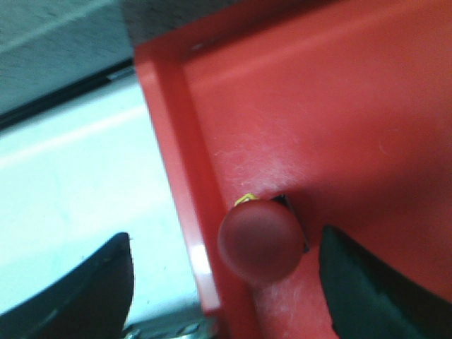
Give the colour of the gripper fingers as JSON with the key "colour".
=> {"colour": "black"}
open gripper how much for the object at [259, 241] in metres? A rough figure will do.
=> 0.04
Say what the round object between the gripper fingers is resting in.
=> A red tray
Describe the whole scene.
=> A blurry close-up looks down at a red tray with a raised edge, with a rounded red object inside it near that edge. A pale, shiny surface lies to the left and a grey area runs along the top. Two dark gripper fingers reach in from the bottom of the view.
Which would the camera see as farther away: the object at [259, 241] or the red tray at [339, 106]?
=> red tray
